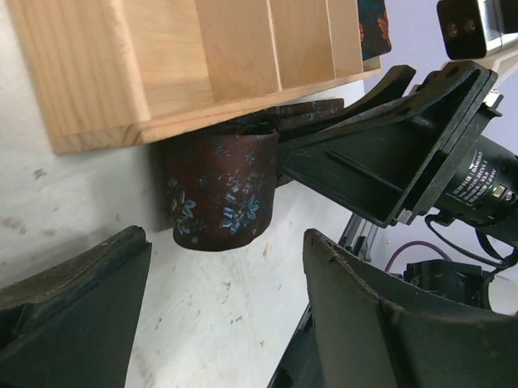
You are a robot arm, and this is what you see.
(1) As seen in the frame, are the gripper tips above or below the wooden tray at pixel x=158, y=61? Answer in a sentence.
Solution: In the frame, the gripper tips are below the wooden tray at pixel x=158, y=61.
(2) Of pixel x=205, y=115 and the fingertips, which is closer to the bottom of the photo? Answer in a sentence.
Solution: The fingertips are nearer the bottom of the photo than pixel x=205, y=115.
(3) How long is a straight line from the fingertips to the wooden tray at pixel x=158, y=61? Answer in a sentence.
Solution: From the fingertips, the distance to the wooden tray comes to 0.097 metres.
